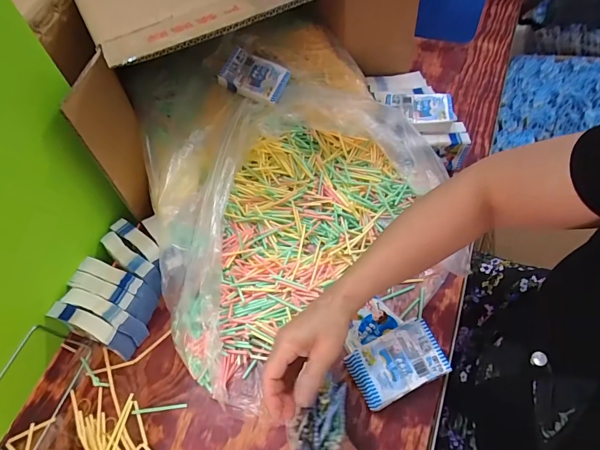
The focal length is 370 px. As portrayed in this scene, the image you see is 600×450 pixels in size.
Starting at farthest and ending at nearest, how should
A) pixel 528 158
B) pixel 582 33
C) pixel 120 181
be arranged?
pixel 582 33 > pixel 120 181 > pixel 528 158

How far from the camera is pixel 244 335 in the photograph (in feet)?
1.67

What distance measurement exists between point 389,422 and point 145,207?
45.3 centimetres

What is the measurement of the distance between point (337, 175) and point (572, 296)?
37.5 cm

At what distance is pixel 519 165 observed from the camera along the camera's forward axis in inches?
14.77

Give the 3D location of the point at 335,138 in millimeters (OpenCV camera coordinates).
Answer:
(62, -149, 638)

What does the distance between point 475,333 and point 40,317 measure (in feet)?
2.04

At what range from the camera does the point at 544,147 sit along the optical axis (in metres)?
0.36

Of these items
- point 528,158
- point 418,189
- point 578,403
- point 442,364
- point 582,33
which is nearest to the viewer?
point 578,403

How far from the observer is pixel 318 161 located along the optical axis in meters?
0.63

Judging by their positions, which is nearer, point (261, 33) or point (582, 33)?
point (261, 33)

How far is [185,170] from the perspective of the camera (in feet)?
1.78

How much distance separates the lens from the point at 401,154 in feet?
1.91

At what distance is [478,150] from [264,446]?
1.948ft

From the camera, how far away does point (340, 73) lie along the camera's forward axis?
66.1 centimetres

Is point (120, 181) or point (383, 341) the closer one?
point (383, 341)

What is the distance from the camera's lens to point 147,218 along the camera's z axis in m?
0.57

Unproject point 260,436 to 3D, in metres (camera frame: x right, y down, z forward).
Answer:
(-0.049, 0.264, 0.461)

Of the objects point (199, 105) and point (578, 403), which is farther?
point (199, 105)

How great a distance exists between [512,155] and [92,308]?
0.55m

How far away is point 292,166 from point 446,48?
1.672 feet

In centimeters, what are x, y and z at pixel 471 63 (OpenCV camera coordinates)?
(37.4, -35.2, 80.8)

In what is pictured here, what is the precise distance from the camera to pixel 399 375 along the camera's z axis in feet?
1.49
